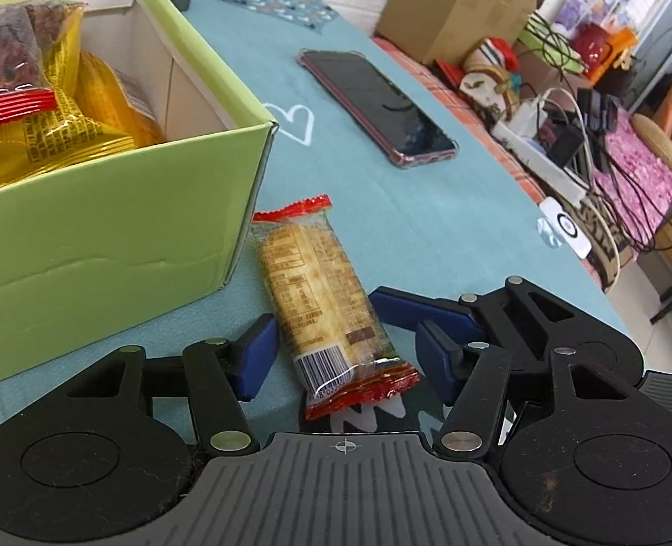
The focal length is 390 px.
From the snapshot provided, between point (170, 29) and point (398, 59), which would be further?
point (398, 59)

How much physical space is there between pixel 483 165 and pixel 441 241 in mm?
125

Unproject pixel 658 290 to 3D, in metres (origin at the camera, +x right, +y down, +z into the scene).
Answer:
(2.005, 0.168, 1.848)

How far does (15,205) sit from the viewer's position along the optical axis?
67 mm

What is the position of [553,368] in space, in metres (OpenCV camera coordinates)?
(0.053, 0.025, 0.085)

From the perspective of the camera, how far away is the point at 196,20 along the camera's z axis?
314mm

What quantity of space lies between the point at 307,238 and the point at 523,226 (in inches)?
7.96

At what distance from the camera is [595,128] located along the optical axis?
60.4cm

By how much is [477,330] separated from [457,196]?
154 millimetres

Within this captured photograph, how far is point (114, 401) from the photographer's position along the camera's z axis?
0.07 meters

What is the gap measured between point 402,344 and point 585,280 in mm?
203

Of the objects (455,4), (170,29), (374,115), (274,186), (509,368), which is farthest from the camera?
(455,4)

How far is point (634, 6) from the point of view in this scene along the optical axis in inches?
38.91

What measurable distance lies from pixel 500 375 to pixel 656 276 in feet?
8.70

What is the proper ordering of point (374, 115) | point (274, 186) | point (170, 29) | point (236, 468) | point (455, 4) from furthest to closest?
1. point (455, 4)
2. point (374, 115)
3. point (274, 186)
4. point (170, 29)
5. point (236, 468)

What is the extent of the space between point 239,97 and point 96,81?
0.10 metres

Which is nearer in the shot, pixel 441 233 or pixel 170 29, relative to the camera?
pixel 170 29

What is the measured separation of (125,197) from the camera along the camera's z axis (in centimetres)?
9.0

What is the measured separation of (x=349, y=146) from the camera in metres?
0.27

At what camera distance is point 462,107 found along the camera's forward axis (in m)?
0.58

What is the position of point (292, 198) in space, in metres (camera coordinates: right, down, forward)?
(-0.025, -0.042, 0.219)

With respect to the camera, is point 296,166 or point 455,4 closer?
point 296,166

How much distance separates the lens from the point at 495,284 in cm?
24.0
